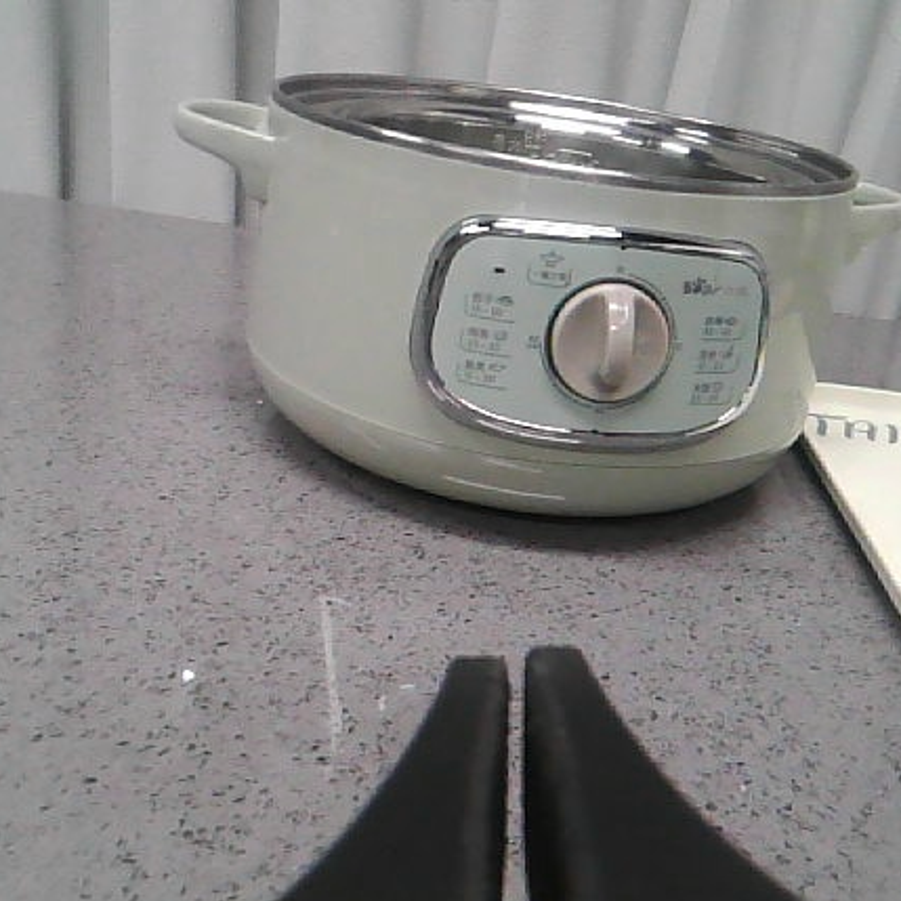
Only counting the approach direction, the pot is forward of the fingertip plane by 22.6 centimeters.
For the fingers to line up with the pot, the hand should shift 1.5 centimeters right.
